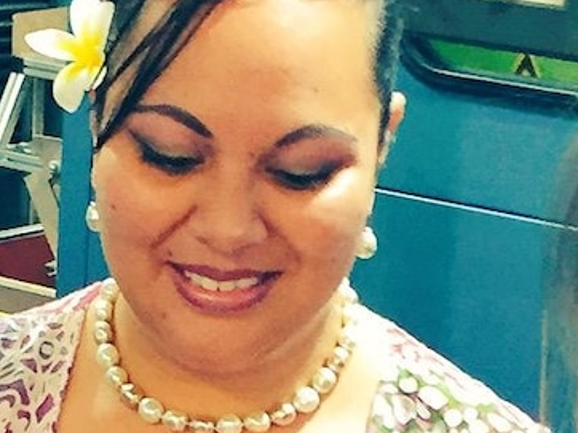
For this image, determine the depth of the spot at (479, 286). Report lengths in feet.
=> ~6.7 ft
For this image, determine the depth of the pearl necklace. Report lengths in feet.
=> ~5.2 ft
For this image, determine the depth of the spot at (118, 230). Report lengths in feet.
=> ~5.1 ft
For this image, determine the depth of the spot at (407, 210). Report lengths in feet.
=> ~6.7 ft
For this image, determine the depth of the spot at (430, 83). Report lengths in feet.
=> ~6.6 ft
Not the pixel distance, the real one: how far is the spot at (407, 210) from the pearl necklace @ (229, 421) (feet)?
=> ~1.7 ft
